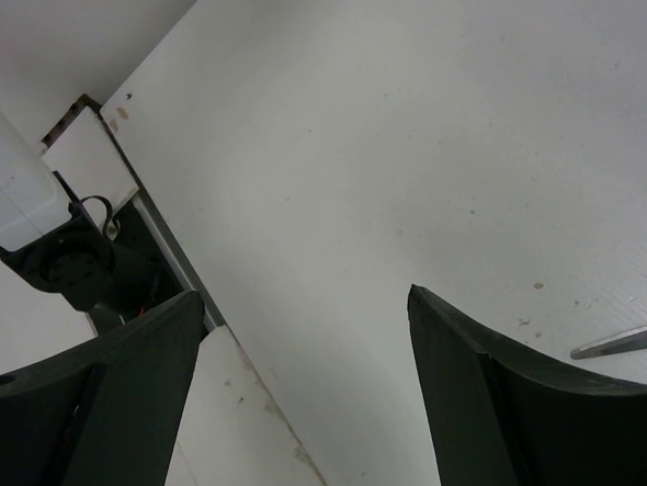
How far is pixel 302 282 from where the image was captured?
0.369 meters

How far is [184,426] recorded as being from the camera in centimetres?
37.6

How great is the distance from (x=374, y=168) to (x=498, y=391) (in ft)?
1.019

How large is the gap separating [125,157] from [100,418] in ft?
1.677

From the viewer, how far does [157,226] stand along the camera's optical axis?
1.525 ft

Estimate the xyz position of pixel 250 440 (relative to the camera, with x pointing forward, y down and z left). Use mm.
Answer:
(347, 159, 59)

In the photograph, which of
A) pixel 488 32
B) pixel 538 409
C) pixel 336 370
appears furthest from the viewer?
pixel 488 32

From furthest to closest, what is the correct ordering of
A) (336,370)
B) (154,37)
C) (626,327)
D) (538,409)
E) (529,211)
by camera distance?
(154,37) > (336,370) > (529,211) > (626,327) > (538,409)

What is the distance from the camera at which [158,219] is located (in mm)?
469

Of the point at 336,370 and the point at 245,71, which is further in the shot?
the point at 245,71

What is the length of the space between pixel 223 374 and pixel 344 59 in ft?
1.033

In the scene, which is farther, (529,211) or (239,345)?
(239,345)

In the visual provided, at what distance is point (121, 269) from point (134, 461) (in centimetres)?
32.3

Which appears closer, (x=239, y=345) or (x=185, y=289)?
(x=239, y=345)

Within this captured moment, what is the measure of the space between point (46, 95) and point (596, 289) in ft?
2.151

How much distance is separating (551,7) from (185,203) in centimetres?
37.6

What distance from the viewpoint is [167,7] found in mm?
573

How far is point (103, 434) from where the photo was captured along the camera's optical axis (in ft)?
0.268

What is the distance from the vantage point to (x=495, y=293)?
303mm

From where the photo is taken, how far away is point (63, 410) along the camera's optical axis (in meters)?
0.069

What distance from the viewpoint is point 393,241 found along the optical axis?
0.346m

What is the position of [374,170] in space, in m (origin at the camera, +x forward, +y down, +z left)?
(0.371, -0.062, -0.043)

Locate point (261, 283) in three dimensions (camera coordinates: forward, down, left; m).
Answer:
(0.386, 0.036, 0.055)
